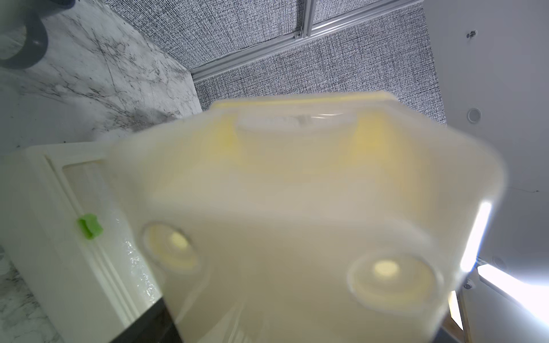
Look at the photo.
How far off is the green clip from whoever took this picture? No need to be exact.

The camera is 18 cm from the green clip.

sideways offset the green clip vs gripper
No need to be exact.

That's 18 cm left.

